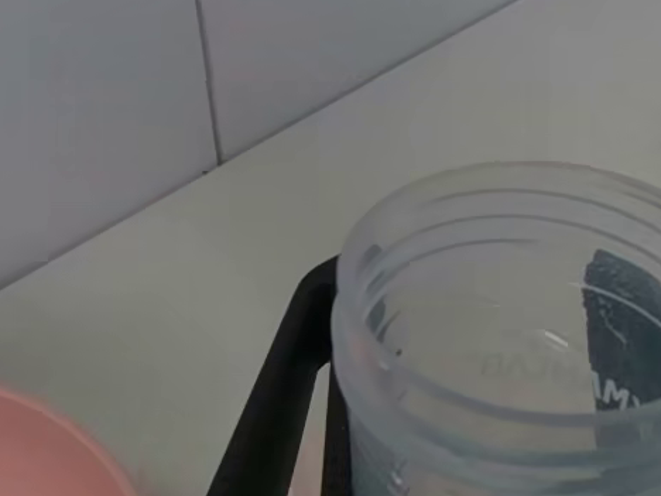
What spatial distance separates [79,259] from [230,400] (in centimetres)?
9.5

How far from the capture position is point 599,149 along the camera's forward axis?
424mm

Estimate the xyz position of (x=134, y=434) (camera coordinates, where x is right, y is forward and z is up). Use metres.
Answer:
(-0.068, 0.321, -0.066)

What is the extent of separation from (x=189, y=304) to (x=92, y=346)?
0.040m

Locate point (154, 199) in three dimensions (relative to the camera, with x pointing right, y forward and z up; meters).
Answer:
(-0.075, 0.406, 0.020)

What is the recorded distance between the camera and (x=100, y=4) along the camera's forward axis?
0.331 meters

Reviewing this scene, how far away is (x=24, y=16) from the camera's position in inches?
12.31

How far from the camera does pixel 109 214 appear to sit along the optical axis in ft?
1.285

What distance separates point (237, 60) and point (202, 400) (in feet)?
0.487

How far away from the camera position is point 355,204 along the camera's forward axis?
1.314 feet

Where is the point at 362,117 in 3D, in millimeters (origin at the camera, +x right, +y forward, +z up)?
(16, 441, 61)

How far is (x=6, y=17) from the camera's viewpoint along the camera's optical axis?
30.8 cm

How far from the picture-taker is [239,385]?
1.098 ft

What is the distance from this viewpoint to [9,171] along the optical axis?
34.3 cm

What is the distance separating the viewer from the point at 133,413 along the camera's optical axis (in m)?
0.326
